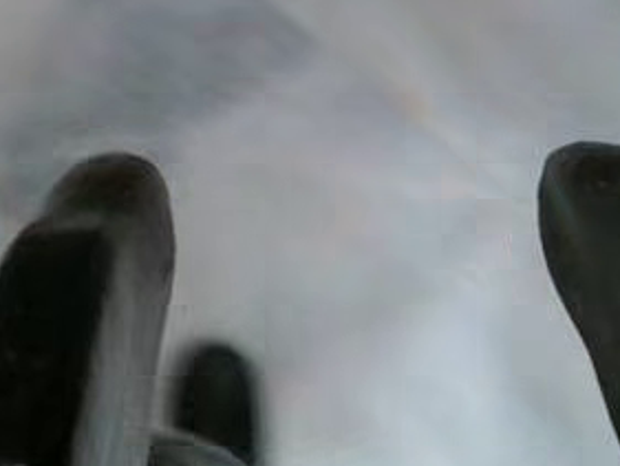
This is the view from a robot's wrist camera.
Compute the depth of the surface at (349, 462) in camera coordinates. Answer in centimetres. roughly 64.7 centimetres
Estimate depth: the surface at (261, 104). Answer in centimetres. roughly 65.2 centimetres
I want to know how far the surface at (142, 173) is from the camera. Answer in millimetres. roughly 87 millimetres
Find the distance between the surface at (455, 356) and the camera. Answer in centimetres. roughly 65.5 centimetres
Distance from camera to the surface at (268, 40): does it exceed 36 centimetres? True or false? true
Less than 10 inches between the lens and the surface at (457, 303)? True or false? false
